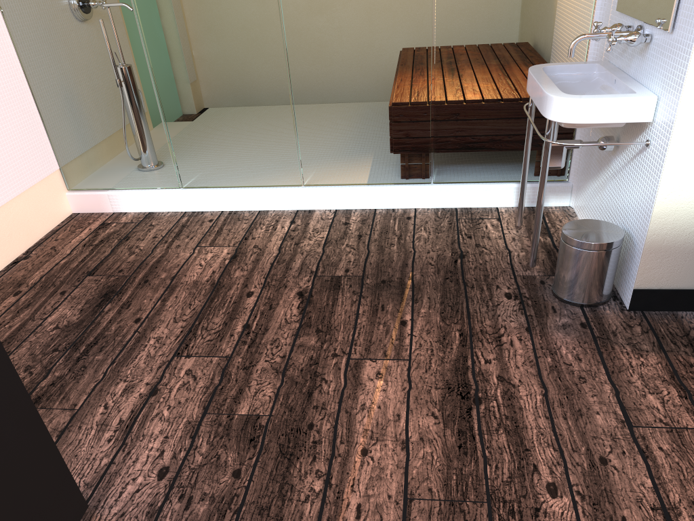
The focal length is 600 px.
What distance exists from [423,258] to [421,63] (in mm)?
927

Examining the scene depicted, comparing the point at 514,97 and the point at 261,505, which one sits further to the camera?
the point at 514,97

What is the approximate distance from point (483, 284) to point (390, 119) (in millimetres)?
1022

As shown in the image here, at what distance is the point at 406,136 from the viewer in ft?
9.90

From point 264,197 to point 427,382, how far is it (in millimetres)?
1681

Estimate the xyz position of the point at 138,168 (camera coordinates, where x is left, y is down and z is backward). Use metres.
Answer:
(1.14, -0.63, -3.28)

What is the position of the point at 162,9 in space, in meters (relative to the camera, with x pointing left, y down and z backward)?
(0.86, -1.29, -2.82)

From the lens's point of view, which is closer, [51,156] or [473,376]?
[473,376]

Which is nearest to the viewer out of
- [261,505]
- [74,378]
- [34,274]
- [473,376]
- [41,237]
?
[261,505]

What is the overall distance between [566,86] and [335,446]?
5.58ft

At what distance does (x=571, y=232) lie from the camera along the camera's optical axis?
2.21 m

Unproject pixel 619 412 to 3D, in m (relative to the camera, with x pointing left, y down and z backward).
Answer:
(-0.81, 0.38, -1.80)

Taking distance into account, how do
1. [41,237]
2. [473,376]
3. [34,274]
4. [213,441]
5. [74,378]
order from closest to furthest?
[213,441] → [473,376] → [74,378] → [34,274] → [41,237]

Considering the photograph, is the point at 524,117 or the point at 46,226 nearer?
the point at 524,117

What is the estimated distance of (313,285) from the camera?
2558 mm

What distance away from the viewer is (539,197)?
2318 mm

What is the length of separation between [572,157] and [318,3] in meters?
1.43

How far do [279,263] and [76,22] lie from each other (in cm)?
154

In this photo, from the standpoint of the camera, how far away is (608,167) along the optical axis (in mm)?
2491

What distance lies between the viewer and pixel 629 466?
5.33 ft

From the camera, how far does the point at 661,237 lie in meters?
2.06

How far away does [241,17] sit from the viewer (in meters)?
2.80

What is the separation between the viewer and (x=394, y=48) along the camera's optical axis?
280 cm
